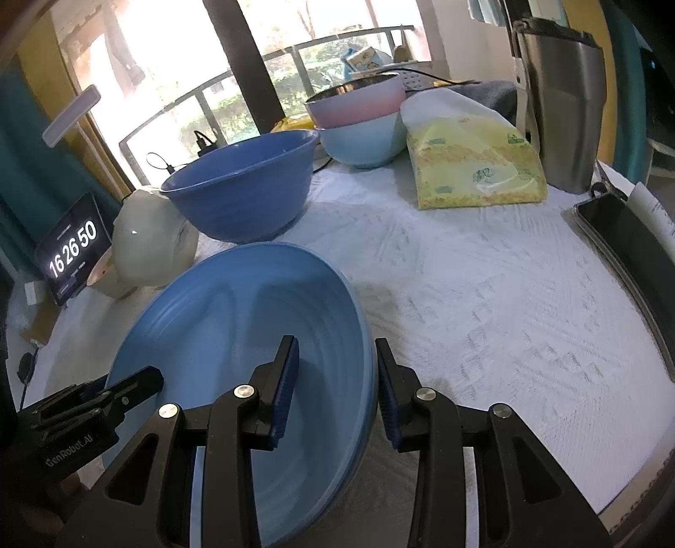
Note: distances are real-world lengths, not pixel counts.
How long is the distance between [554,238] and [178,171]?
36.2 centimetres

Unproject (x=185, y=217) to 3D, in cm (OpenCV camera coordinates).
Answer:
(-14.2, -5.6, 21.4)

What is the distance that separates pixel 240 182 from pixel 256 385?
14.4 cm

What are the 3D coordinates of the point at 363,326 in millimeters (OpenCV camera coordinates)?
(11, 20, 103)

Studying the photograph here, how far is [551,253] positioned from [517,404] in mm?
111

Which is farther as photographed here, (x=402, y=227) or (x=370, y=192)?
(x=370, y=192)

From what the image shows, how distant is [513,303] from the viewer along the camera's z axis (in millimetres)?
127

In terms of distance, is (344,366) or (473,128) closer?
(344,366)

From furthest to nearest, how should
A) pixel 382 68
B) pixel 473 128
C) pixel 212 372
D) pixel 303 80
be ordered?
pixel 303 80 > pixel 382 68 > pixel 473 128 > pixel 212 372

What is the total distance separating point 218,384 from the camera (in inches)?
5.54

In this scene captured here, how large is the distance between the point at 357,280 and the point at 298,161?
0.11 m

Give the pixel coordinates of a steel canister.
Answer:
[561, 110]

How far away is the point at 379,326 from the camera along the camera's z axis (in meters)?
0.15

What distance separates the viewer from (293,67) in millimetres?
1425

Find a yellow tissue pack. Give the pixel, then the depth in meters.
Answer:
(473, 169), 0.177 meters

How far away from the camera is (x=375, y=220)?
222mm

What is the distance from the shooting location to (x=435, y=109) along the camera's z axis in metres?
0.19

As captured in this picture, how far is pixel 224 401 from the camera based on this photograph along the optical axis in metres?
0.07

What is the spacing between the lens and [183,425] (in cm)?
6.3
